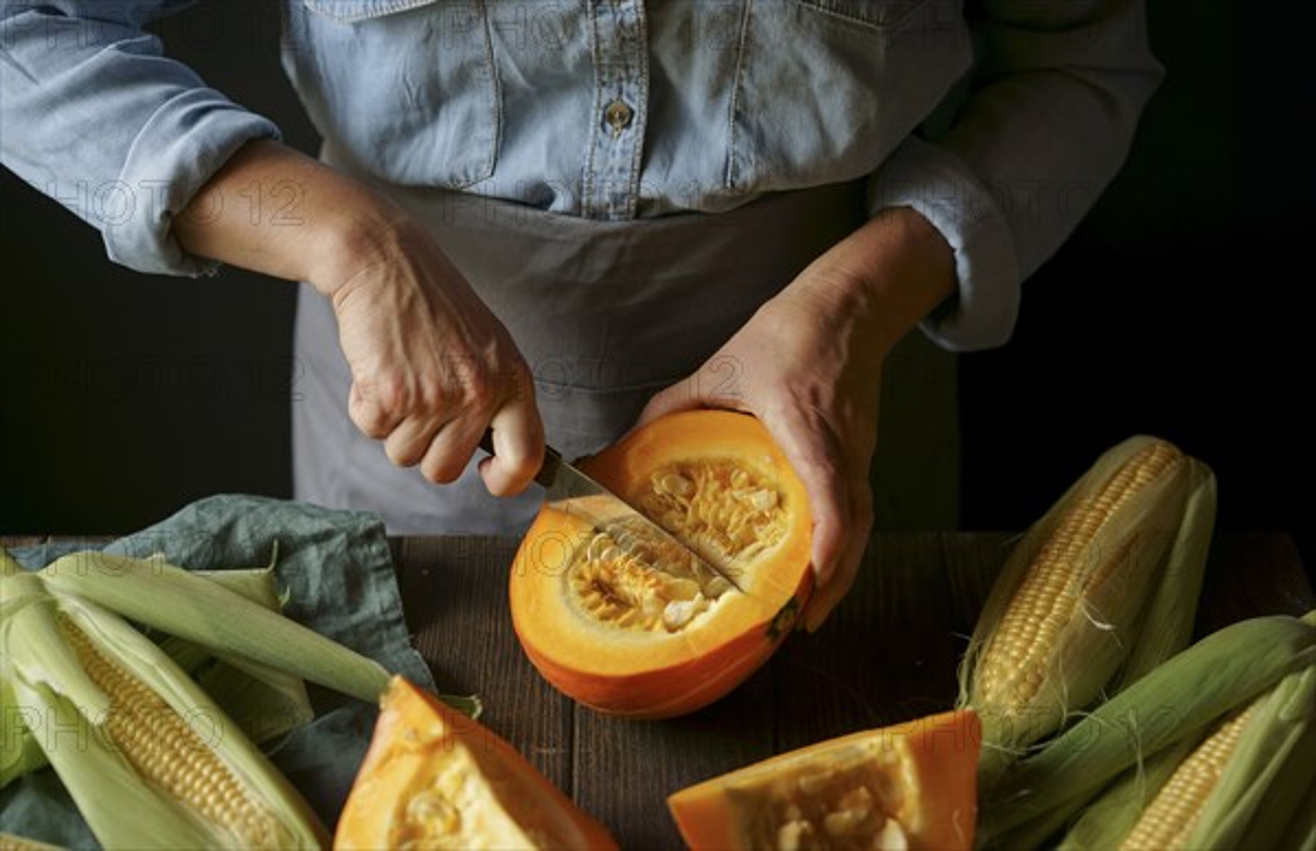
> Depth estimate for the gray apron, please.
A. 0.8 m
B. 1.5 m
B
